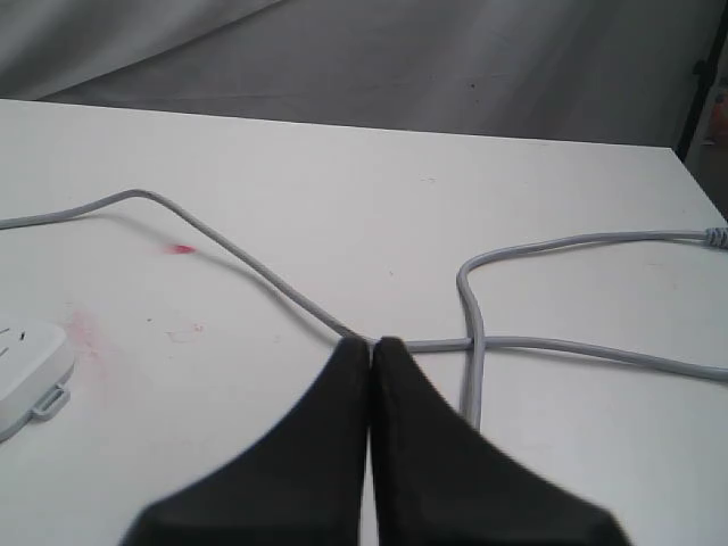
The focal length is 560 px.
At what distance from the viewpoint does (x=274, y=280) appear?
411 millimetres

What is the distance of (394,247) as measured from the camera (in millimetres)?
462

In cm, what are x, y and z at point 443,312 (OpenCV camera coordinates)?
(5.6, 4.4, 39.7)

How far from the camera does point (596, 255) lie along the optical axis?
464 mm

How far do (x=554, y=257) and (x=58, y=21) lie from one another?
3.636 feet

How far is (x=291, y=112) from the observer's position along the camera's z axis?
1.27m

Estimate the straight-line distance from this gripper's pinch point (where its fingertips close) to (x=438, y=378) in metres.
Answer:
0.24

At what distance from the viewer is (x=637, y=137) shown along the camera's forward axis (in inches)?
47.93

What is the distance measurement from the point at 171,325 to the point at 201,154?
267mm

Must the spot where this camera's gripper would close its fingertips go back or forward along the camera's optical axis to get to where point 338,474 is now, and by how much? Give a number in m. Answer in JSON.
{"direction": "back", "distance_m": 0.055}

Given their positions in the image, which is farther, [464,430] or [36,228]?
[36,228]

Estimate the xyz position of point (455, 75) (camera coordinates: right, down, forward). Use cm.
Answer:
(20.0, -37.7, 122.0)

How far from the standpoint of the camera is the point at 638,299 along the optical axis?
41.8 centimetres

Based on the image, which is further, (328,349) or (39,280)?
(39,280)

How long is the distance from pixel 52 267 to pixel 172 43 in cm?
88.3

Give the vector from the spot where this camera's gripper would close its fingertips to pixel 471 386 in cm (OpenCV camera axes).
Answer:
(6.4, 4.9, 21.9)

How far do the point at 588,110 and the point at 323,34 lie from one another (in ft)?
1.93

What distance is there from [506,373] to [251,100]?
1046mm

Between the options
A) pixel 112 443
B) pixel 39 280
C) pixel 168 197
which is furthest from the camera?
pixel 168 197

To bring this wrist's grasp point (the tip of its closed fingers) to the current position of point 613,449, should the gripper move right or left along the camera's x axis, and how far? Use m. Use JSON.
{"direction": "right", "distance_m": 0.135}

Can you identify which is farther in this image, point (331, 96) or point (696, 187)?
point (331, 96)

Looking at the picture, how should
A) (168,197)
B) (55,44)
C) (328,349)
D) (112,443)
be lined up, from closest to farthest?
(112,443), (328,349), (168,197), (55,44)

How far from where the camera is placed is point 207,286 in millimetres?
411

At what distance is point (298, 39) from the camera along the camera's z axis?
3.886 feet

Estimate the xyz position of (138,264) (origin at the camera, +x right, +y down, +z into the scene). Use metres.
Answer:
(-0.172, 0.011, 0.430)

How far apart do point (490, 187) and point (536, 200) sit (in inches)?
1.82

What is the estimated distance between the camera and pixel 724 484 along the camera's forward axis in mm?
294
